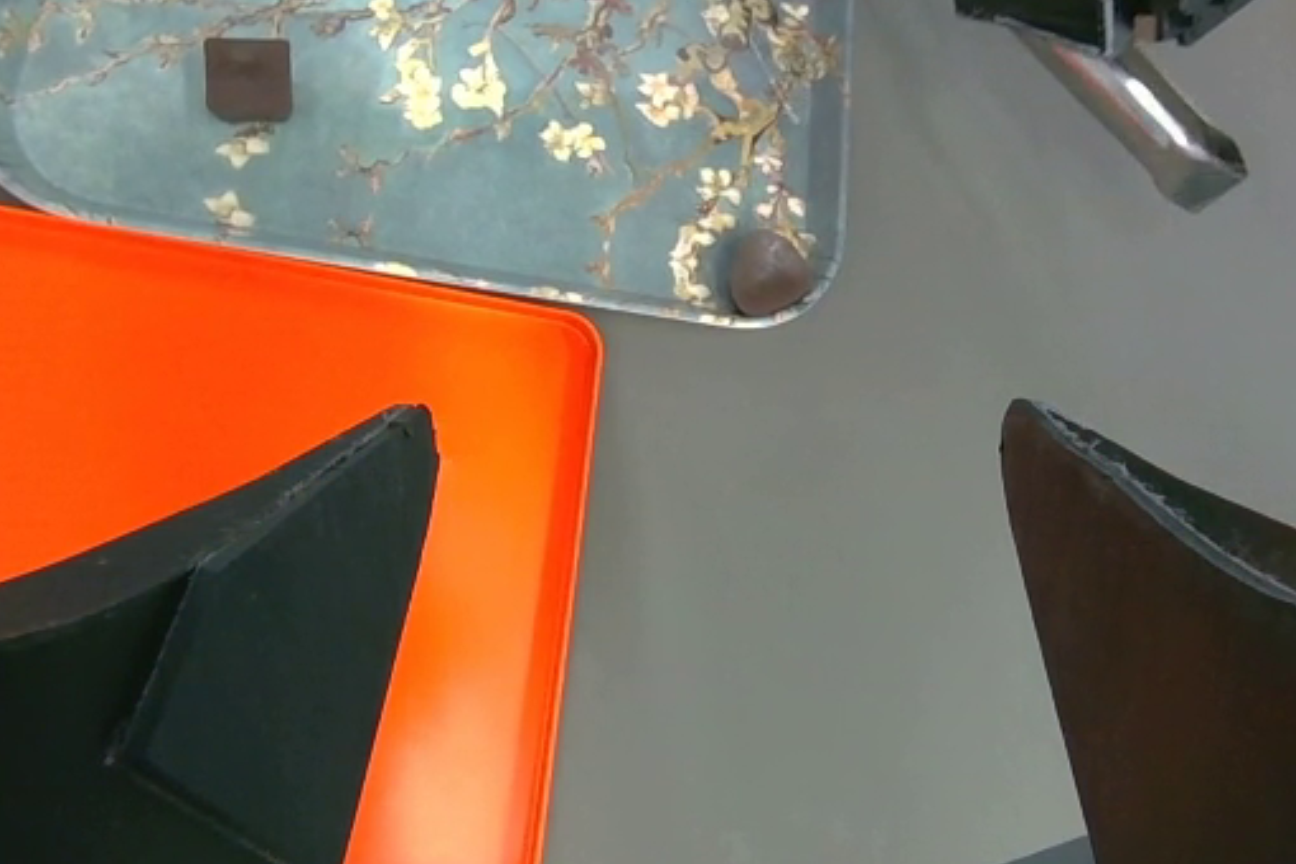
Q1. If the dark square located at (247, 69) were knocked straight sideways toward the farther of the photo's left and right edges, which edge would it head for, left or right?
A. left
B. right
A1. B

Q2. Is there more horizontal room between the dark square and the right edge of the photo than between it and the left edge?
A. no
B. yes
A2. B

